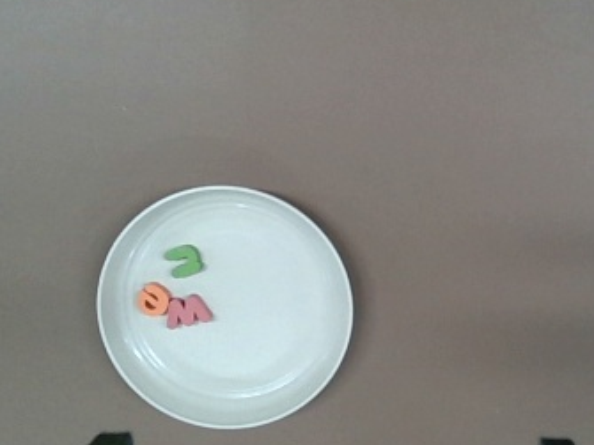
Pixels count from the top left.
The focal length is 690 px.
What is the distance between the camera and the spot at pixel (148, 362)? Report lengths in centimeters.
58.1
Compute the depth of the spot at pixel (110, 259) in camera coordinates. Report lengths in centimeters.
55.0
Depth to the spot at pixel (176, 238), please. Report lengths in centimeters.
55.8
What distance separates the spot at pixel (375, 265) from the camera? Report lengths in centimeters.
55.4
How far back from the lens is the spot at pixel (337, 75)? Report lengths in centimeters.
52.7
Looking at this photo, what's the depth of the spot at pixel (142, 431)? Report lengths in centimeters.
60.4
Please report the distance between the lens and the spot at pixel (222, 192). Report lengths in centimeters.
53.6
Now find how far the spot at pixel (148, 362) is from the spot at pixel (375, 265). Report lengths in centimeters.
20.1
